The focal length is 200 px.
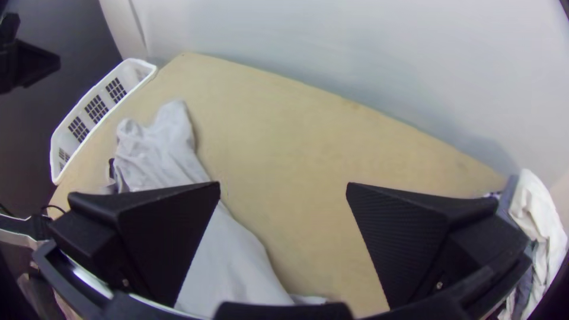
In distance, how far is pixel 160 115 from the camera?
1.400 ft

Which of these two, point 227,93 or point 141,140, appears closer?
point 141,140

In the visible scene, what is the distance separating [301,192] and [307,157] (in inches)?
2.63

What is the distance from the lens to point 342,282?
0.226m

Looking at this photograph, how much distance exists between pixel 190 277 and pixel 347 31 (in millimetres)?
522

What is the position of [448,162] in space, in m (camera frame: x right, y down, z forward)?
(0.352, 0.058, 0.330)

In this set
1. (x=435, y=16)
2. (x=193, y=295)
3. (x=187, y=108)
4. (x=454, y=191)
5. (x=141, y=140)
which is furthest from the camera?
(x=187, y=108)

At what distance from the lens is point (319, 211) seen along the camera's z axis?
297 mm

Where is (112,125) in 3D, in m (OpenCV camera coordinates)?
(-0.497, -0.030, 0.428)

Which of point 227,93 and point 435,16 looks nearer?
point 435,16

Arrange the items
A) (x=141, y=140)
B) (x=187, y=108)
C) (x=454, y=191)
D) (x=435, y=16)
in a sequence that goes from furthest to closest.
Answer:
(x=187, y=108), (x=141, y=140), (x=454, y=191), (x=435, y=16)

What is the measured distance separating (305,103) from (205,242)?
13.21 inches

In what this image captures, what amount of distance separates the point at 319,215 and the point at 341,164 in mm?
100

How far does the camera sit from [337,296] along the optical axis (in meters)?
0.215

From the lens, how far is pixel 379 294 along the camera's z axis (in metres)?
0.207

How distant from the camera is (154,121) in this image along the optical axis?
0.426m

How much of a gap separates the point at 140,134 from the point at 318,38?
1.484 feet

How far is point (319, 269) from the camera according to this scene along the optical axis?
0.796ft

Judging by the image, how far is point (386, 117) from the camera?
1.346 ft

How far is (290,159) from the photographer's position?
35.6 centimetres

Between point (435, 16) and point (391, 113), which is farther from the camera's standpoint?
point (391, 113)

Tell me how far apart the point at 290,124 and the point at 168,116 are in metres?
0.287

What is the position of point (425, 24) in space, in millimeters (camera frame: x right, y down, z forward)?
(255, -202, 262)
